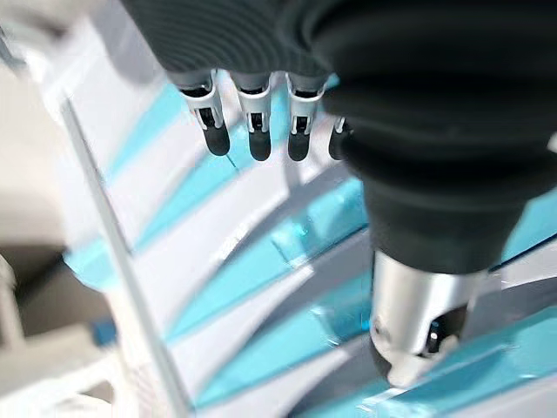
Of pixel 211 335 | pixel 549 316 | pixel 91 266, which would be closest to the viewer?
pixel 549 316

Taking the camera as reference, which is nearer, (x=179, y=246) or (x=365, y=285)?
(x=365, y=285)

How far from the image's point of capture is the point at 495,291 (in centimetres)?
17.1

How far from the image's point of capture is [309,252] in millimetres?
218

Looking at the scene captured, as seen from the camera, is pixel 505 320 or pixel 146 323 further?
pixel 146 323

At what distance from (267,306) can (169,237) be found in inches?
5.21

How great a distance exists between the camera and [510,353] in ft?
0.541

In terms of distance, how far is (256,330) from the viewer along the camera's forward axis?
23.0 cm

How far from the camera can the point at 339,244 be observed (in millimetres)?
209

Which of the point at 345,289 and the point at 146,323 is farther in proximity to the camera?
the point at 146,323

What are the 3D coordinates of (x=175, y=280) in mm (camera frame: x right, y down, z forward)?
(-100, 51, 273)

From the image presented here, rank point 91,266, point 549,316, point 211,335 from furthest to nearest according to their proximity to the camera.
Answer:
1. point 91,266
2. point 211,335
3. point 549,316

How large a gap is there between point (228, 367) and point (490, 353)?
194 millimetres

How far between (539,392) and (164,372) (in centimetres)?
29.5

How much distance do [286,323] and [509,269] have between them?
0.513ft

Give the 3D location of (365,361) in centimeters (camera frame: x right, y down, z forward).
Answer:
(6.6, 9.4, 19.3)

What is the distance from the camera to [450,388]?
0.567 ft

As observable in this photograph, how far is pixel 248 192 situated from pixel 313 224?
0.235 feet

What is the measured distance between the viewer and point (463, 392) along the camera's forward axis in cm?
17.1

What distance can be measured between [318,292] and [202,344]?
125 millimetres

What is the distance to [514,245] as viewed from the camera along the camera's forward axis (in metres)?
0.170

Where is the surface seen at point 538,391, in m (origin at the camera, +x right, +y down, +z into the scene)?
(0.157, 0.095, 0.158)

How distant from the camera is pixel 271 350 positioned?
0.731 feet
